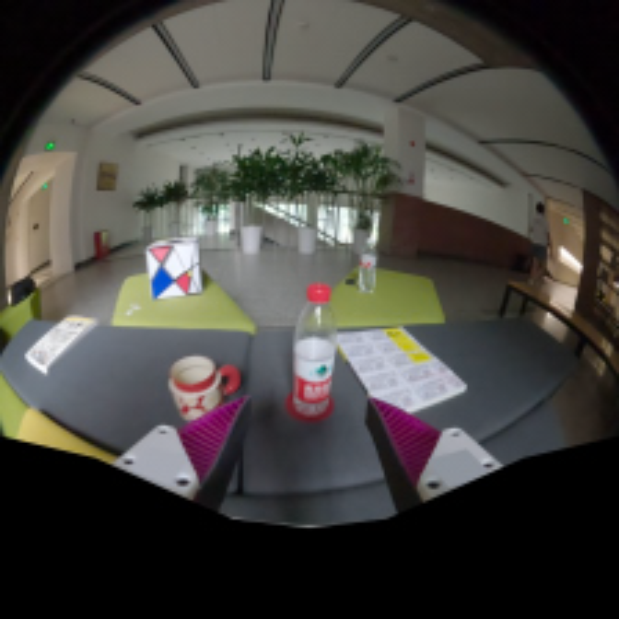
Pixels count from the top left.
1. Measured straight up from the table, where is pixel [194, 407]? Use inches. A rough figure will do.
Its height is 2 in.
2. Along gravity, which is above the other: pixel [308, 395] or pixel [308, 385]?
Pixel [308, 385] is higher.
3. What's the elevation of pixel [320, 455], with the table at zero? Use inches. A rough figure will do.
It's 0 in up.
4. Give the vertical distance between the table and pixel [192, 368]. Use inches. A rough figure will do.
It's 3 in up.
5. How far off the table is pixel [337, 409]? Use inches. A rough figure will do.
It's 0 in up.
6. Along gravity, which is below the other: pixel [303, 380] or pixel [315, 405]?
Pixel [315, 405] is lower.
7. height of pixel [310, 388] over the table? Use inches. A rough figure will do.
Its height is 3 in.
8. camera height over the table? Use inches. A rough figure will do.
It's 13 in up.
